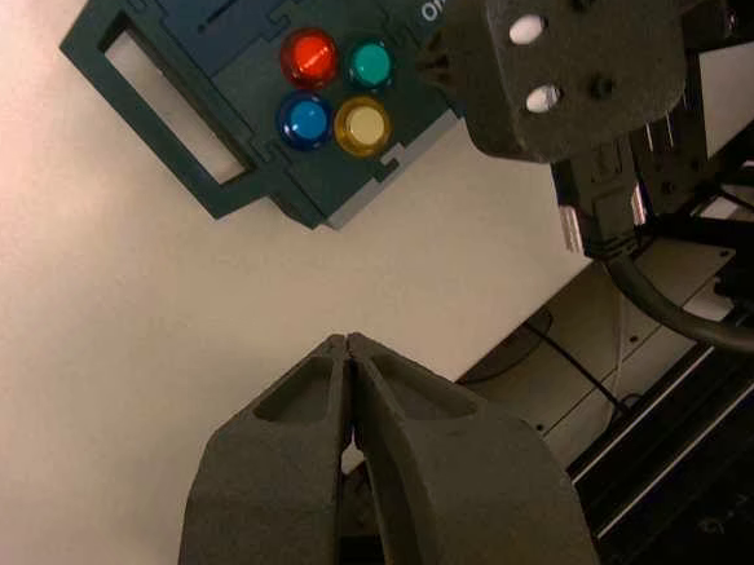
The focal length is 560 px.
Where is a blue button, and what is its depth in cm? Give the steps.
Position in the image: (305, 111)
Edges: (304, 93), (304, 149)
Size in the image = 149 - 93 = 56 px
Real size ≈ 3.0 cm
Depth = focal length * real size / size in the image = 560 * 3.0 / 56 = 30.0 cm
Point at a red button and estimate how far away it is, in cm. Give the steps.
Position in the image: (309, 53)
Edges: (309, 29), (309, 88)
Size in the image = 88 - 29 = 59 px
Real size ≈ 3.1 cm
Depth = focal length * real size / size in the image = 560 * 3.1 / 59 = 29.4 cm
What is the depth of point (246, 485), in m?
0.072
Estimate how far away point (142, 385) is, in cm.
40.4
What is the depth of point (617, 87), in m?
0.126
